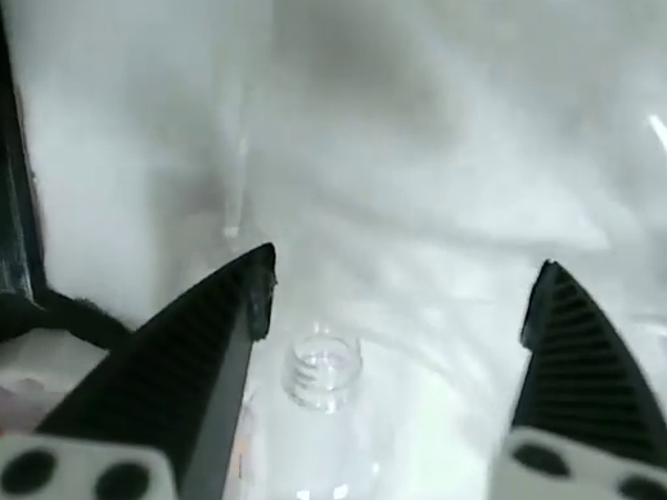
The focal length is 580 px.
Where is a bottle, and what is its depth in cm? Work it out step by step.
Position in the image: (318, 454)
Edges: (253, 420), (378, 420)
Apparent size = 378 - 253 = 125 px
Real size: about 3.9 cm
Distance from the camera = focal length * real size / apparent size = 580 * 3.9 / 125 = 18.1 cm
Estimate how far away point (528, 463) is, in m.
0.075
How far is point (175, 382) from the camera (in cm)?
9.3
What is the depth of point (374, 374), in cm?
17.4
